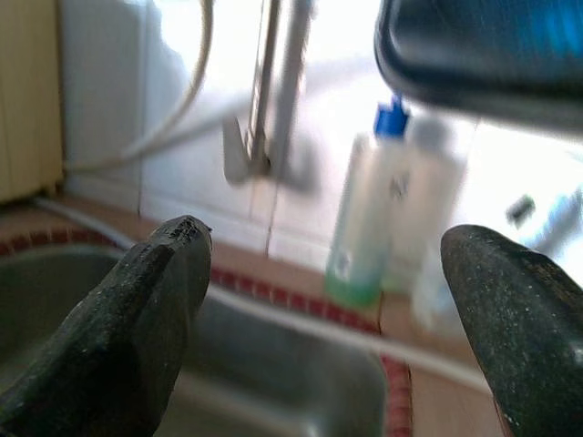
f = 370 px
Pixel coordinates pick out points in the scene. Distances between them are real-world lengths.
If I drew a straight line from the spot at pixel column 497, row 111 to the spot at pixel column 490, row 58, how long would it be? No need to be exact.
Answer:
Approximately 5cm.
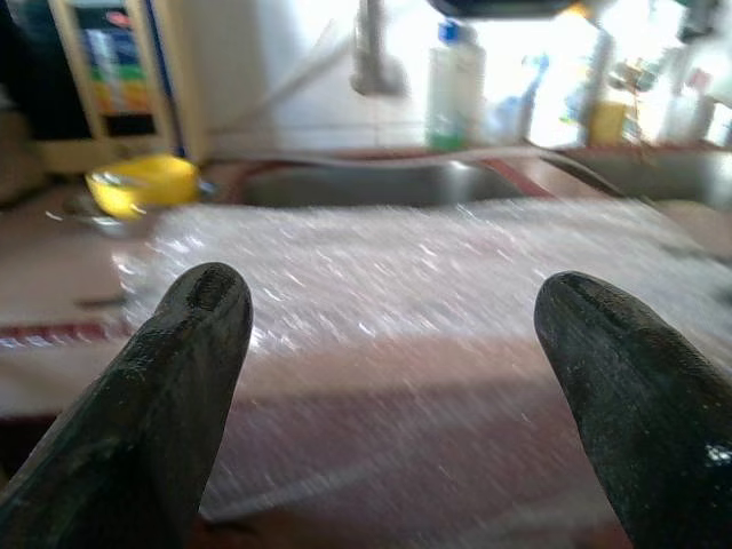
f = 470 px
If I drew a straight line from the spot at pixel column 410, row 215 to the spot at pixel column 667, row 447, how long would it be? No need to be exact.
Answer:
Approximately 39cm.
